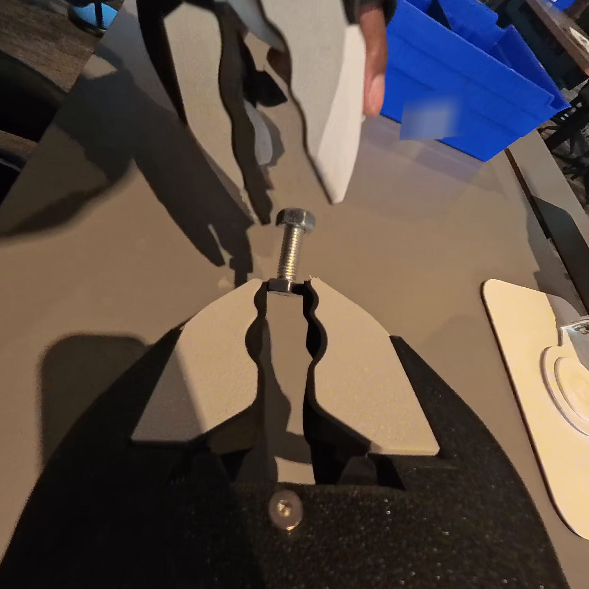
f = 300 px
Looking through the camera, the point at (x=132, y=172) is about 0.208 m away.
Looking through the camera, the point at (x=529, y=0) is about 1.999 m away.
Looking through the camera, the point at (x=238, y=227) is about 0.226 m away.
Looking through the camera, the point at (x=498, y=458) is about 0.064 m away.
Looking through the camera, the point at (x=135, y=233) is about 0.189 m away.
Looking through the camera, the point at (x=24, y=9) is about 1.238 m away.
